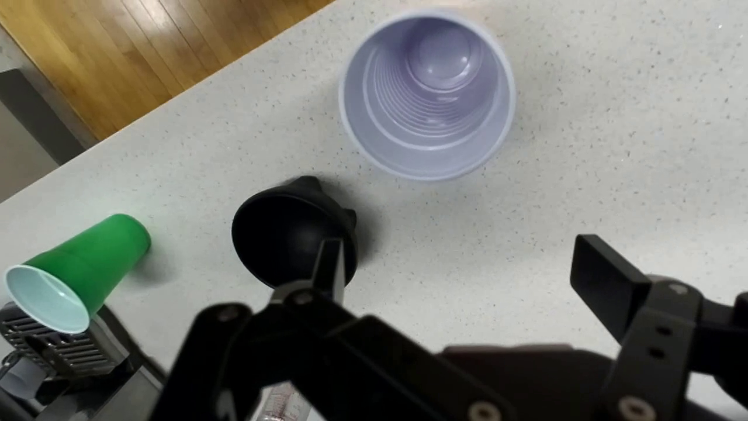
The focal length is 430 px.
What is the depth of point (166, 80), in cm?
139.7
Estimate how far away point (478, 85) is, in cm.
30.6
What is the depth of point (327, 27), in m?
0.342
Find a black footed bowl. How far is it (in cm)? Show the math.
Location: (287, 228)
Edges: (231, 235), (355, 228)
Apparent size = √((355 - 231)² + (235 - 228)²) = 124 px
True size ≈ 12.0 cm
Distance = focal length · true size / apparent size = 430 · 12.0 / 124 = 41.6 cm
